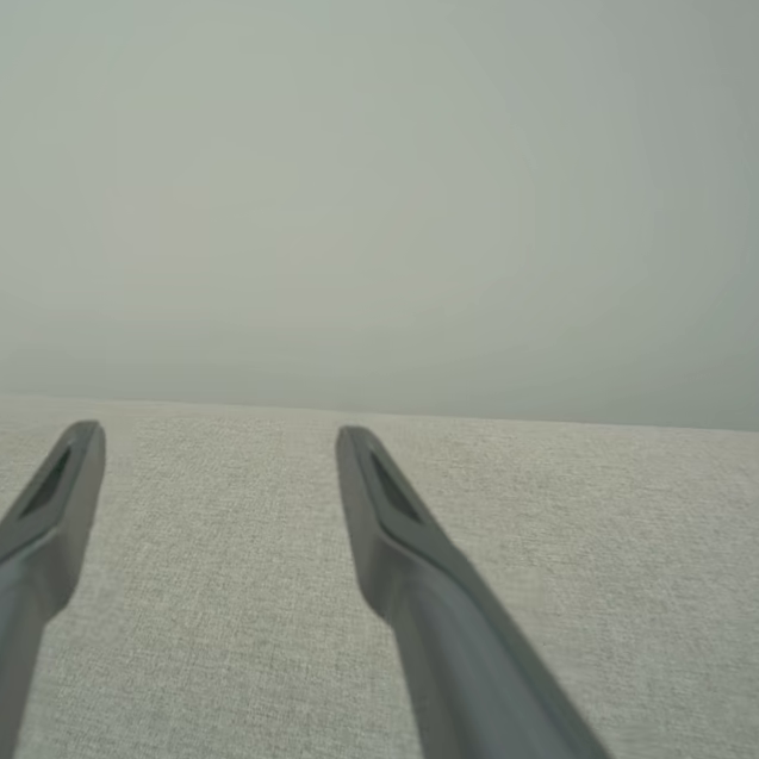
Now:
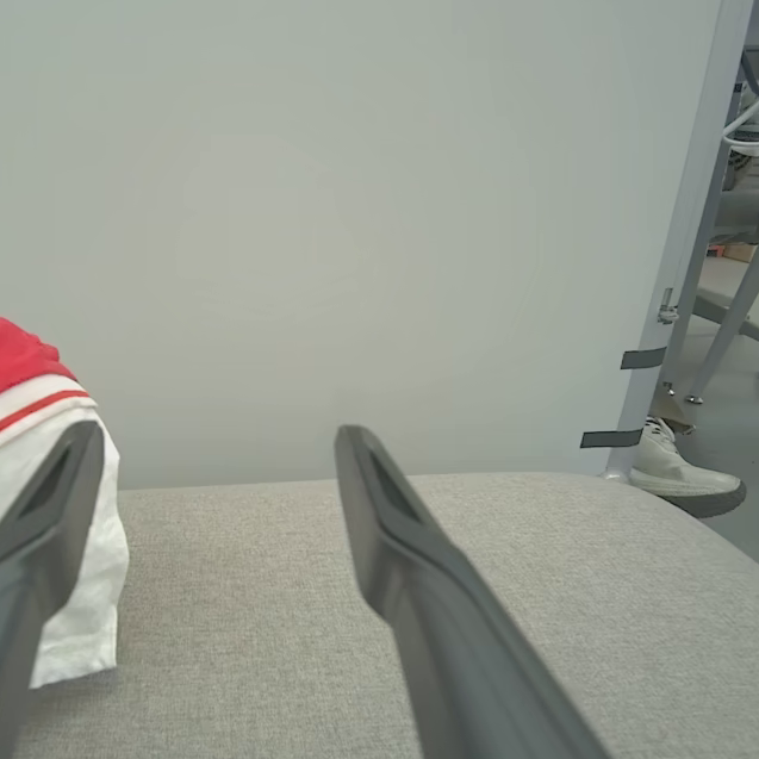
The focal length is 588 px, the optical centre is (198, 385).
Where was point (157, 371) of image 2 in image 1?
[426, 304]
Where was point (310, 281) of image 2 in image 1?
[619, 212]
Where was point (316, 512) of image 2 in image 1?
[633, 452]
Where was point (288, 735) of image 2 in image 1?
[647, 643]
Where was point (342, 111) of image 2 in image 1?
[687, 15]
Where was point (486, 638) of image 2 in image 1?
on the gripper
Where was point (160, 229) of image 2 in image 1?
[451, 154]
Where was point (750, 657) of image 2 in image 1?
out of view
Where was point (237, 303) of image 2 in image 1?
[527, 234]
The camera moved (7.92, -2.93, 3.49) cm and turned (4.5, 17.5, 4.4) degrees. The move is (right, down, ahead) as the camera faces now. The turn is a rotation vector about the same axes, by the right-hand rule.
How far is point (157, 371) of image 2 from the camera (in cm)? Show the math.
Same point in image 1: (426, 304)
Lens distortion: small
Without the rotation = (426, 304) rotated by (-4.5, -17.5, -4.4) degrees = (231, 345)
Shift in x = 231 − 157 = 74 px
Pixels from centre = 231 − 198 = 33 px
Depth = (focal length × move right − pixels from centre × move ahead) ÷ shift = (588 × 7.92 − 33 × 3.49) ÷ 74 = (4656.96 − 115.17) ÷ 74 = 4541.79 ÷ 74 = 61.4 cm
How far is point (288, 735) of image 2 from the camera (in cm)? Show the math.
Same point in image 1: (647, 643)
Lens distortion: too large to triangulate
Estimated depth ≈ 24.3 cm
